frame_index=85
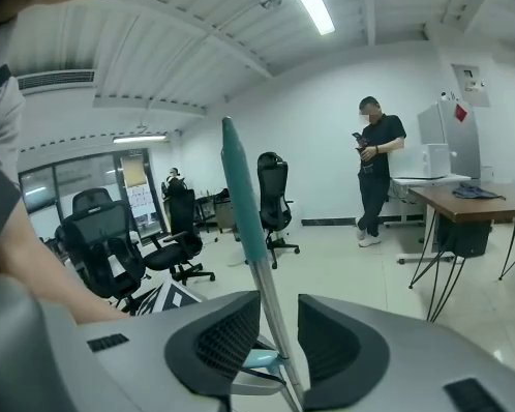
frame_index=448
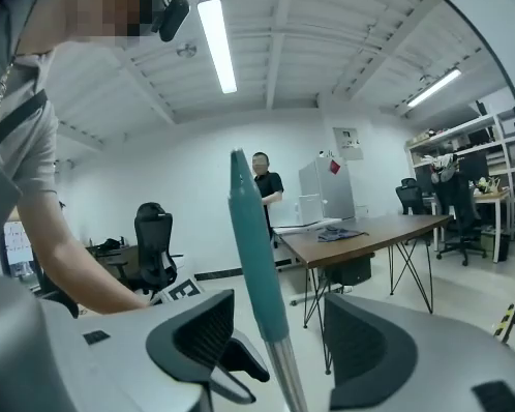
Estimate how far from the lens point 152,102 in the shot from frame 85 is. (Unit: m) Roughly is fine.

2.3 metres

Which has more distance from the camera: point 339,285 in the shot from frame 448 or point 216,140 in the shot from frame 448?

Point 216,140 in the shot from frame 448

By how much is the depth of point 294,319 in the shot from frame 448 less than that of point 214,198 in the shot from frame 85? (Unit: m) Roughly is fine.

2.1 metres

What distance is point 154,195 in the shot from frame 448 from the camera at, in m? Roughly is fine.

2.4 metres

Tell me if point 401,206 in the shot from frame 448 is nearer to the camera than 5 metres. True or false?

True

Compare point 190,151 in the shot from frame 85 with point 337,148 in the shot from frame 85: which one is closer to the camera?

Point 337,148 in the shot from frame 85

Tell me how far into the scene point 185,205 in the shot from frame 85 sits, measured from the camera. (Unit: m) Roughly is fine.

1.6 metres

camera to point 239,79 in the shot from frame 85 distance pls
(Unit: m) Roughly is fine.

2.5 metres

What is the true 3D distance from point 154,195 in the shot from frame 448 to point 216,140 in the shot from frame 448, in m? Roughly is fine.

1.3 metres

